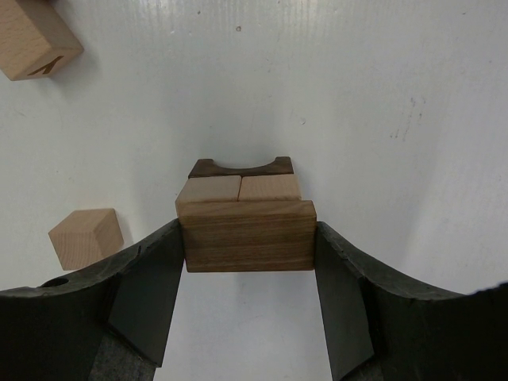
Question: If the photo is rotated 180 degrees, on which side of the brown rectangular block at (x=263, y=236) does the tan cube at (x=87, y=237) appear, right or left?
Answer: right

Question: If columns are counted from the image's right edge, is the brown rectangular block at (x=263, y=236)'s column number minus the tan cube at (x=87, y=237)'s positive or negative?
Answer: negative

